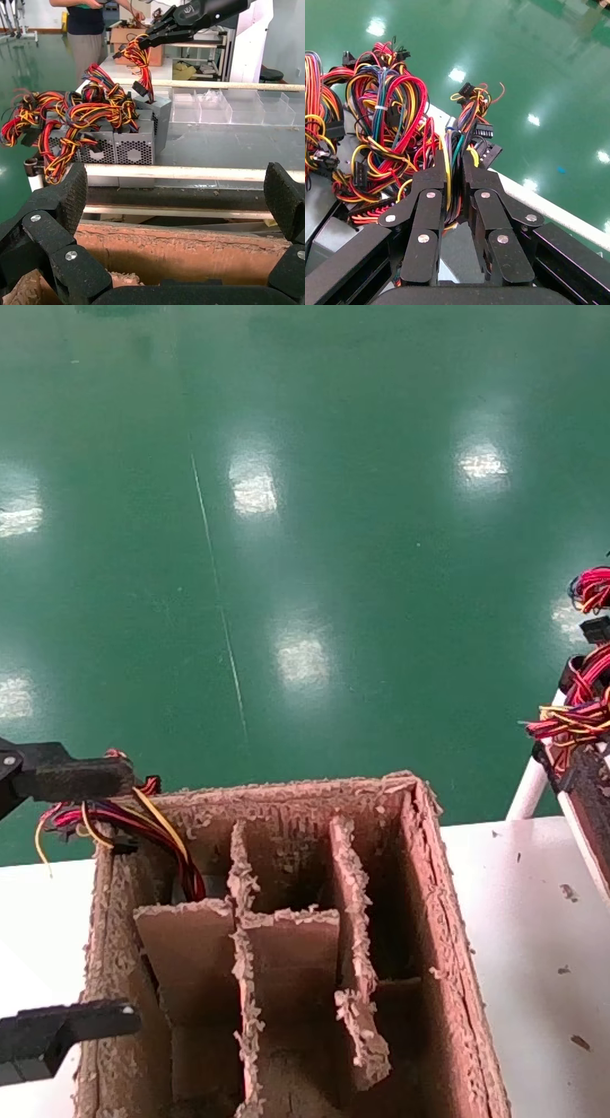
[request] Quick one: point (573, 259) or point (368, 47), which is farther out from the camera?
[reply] point (368, 47)
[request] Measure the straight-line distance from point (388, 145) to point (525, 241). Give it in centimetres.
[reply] 19.0 centimetres
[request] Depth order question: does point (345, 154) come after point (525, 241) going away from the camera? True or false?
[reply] true
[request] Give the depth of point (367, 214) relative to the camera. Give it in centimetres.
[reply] 26.0 centimetres
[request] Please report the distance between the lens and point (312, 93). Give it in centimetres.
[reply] 23.7 centimetres
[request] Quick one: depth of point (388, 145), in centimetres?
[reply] 26.3 centimetres
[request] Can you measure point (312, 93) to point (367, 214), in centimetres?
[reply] 12.3 centimetres
